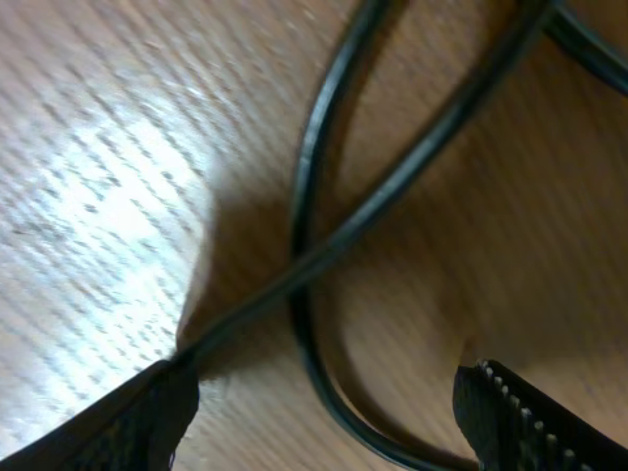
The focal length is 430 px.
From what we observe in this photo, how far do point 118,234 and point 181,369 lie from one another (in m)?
0.033

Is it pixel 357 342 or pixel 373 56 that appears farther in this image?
pixel 357 342

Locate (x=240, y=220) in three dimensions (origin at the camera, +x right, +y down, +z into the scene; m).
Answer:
(-0.015, -0.003, 0.088)

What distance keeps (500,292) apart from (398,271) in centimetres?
2.4

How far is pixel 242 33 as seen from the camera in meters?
0.076

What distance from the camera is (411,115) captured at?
0.080 metres

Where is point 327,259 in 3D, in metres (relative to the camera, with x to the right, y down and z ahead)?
(0.003, 0.005, 0.090)

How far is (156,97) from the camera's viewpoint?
3.14 inches

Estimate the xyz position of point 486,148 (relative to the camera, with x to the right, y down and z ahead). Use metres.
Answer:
(0.034, -0.017, 0.082)

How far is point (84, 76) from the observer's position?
0.258ft

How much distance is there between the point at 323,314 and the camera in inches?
3.76

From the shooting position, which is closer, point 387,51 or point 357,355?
point 387,51

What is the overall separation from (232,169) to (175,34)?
2.6 centimetres

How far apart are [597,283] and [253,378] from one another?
0.082 metres

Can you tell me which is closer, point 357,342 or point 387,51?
point 387,51

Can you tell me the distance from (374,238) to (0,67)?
7.7 centimetres

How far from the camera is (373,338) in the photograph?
9.7 centimetres

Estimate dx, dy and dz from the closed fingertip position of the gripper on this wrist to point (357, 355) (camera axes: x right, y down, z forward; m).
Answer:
(0.008, -0.006, 0.004)

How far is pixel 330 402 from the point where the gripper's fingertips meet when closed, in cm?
1.0

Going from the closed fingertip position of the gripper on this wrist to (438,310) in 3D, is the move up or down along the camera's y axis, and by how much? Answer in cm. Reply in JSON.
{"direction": "up", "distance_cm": 1.7}

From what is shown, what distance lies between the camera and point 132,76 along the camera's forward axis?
79mm

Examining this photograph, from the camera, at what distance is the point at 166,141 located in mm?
82

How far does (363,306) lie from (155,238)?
4.7 centimetres

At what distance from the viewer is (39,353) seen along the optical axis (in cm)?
10.0

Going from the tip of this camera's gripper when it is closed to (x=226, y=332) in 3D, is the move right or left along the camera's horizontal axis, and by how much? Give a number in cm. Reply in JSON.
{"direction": "left", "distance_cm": 2.2}
